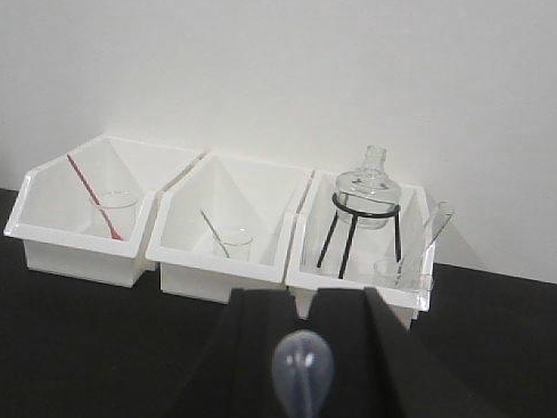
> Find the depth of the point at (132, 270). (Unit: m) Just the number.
0.643
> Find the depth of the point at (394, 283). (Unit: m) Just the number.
0.663
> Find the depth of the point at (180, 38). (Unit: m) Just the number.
0.751
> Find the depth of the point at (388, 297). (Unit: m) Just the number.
0.586
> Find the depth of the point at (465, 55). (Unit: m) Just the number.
0.697
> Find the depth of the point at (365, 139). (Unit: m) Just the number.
0.758
